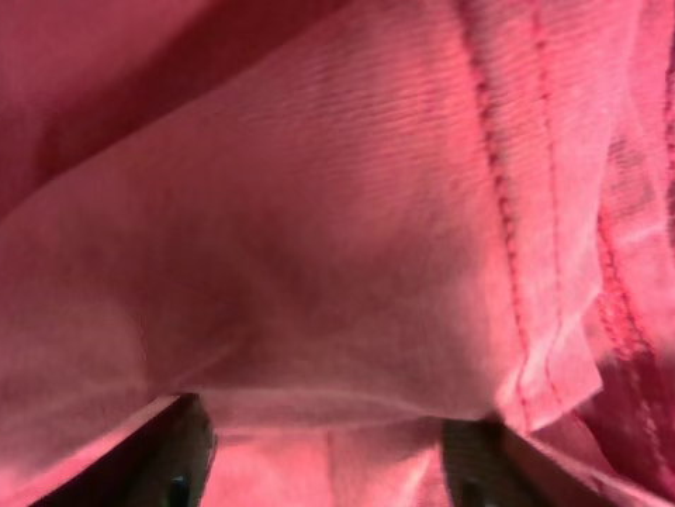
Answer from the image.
Gripper needs to face the fabric near [370, 217]. What's the shift across and up/down, in cm?
Answer:
0.7 right, 4.7 up
